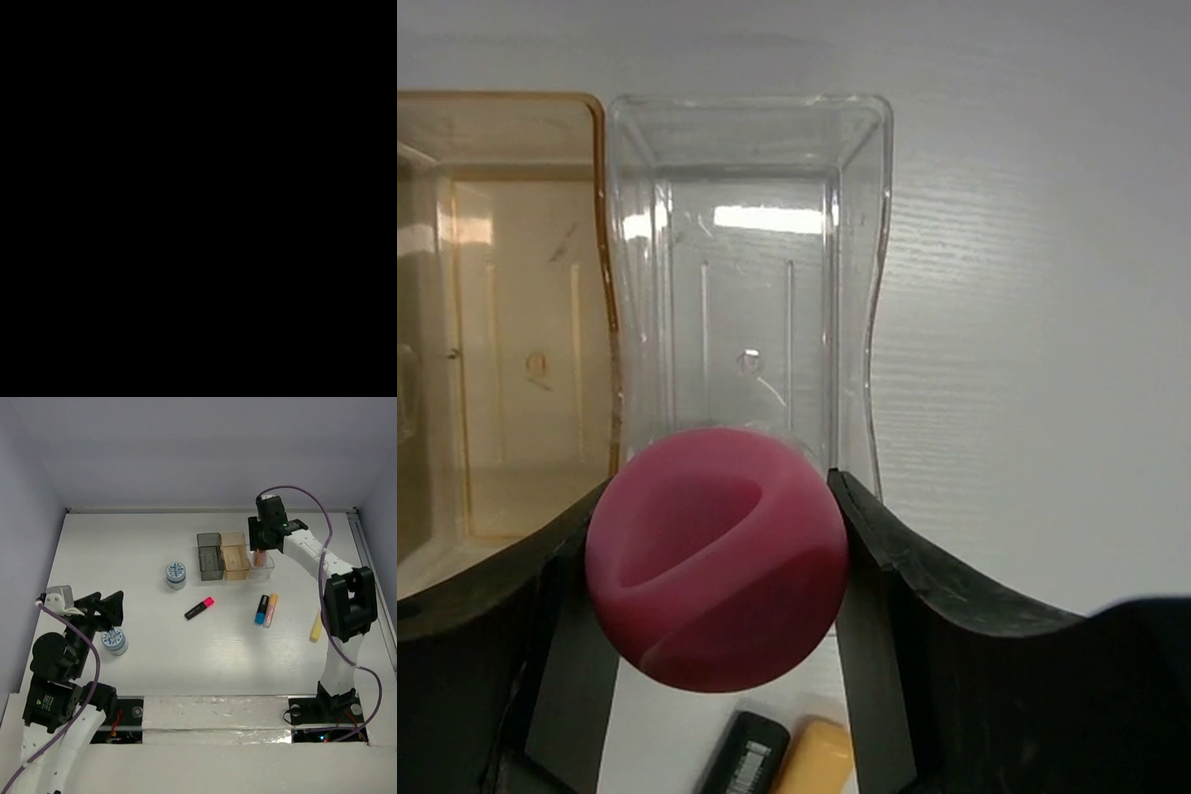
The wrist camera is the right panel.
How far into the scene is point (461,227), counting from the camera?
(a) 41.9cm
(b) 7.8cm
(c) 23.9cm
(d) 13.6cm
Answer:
(c)
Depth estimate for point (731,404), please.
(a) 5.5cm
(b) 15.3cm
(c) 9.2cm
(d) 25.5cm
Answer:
(d)
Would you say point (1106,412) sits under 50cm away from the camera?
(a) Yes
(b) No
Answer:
(a)
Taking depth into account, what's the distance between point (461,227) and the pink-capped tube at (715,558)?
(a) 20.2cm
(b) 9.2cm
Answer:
(a)
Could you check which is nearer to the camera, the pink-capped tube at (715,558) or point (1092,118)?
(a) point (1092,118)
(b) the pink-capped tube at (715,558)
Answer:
(b)
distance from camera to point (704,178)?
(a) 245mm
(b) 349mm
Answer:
(a)
